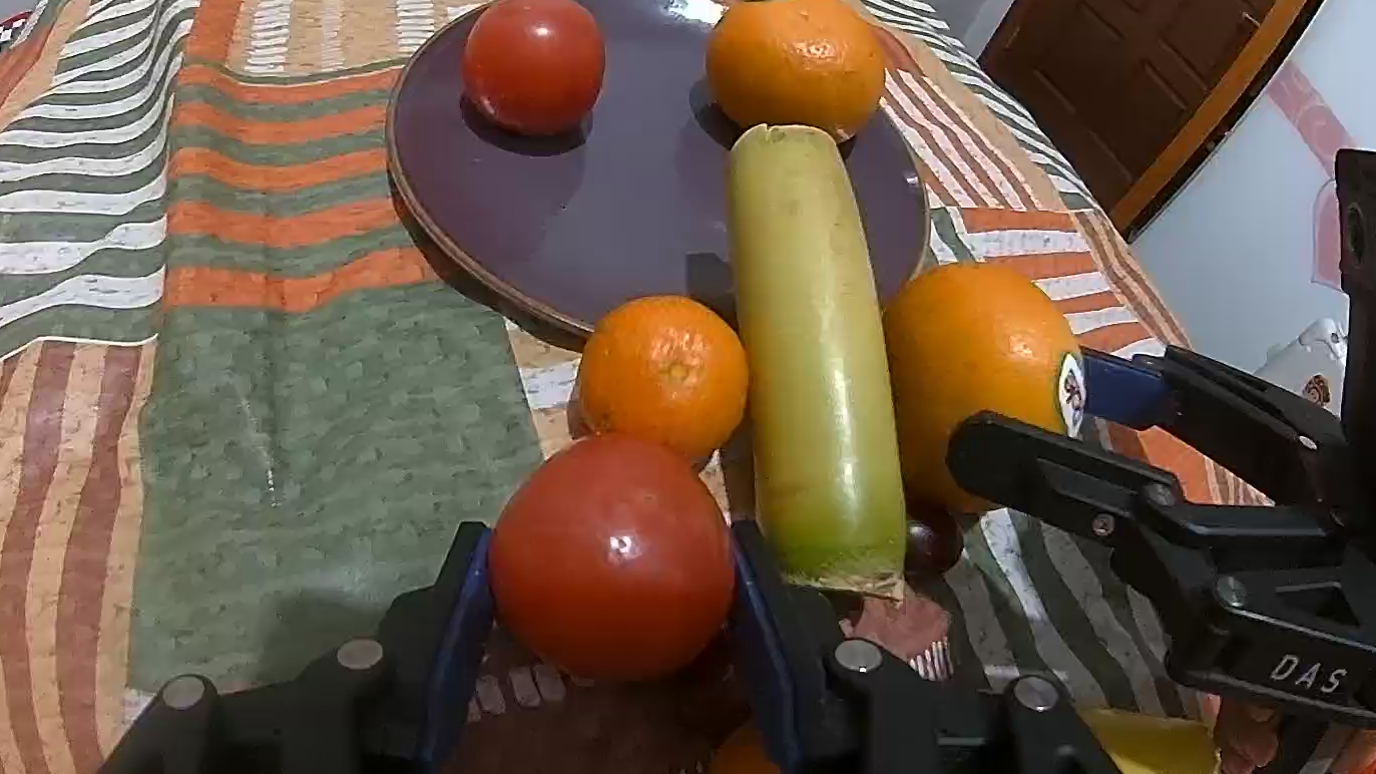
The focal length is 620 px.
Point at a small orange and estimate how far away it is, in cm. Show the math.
Position in the image: (661, 376)
Edges: (583, 349), (746, 397)
Span in pixels = √((746 − 583)² + (397 − 349)²) = 170 px
Actual span ≈ 3.5 cm
Depth = focal length × actual span ÷ span in pixels = 620 × 3.5 ÷ 170 = 12.8 cm
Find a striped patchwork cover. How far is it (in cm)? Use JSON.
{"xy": [260, 335], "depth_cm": 14.4}
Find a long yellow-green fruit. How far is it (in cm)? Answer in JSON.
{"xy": [811, 357], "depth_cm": 12.1}
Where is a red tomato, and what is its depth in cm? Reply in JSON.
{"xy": [534, 61], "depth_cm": 17.0}
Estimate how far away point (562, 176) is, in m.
0.192
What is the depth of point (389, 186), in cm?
18.0
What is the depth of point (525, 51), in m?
0.169
